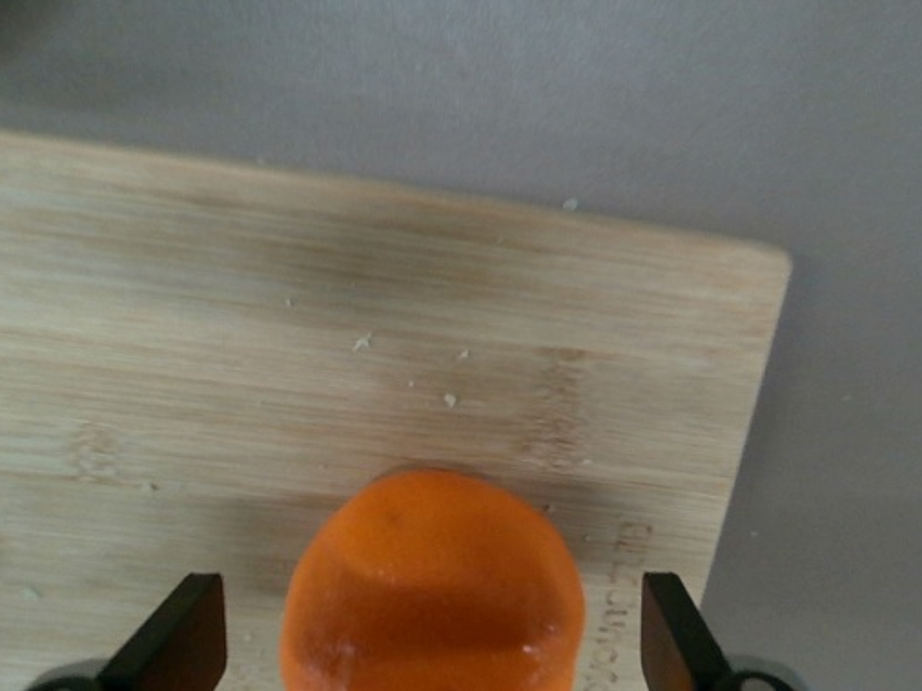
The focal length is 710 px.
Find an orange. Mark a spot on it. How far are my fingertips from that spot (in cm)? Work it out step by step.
Where the fingertips would meet: at (435, 588), depth ≈ 16.4 cm
Orange: at (430, 637), depth ≈ 14.8 cm
Forward = object depth − fingertip depth = 14.8 − 16.4 = -1.6 cm
Right of the fingertips ≈ 0.0 cm
Down from the fingertips ≈ 0.4 cm
Total distance = √(forward² + right² + down²) = √((-1.6)² + 0.0² + 0.4²) = 1.6 cm
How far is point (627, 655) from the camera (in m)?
0.217
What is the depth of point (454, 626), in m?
0.149
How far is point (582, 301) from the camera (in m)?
0.186
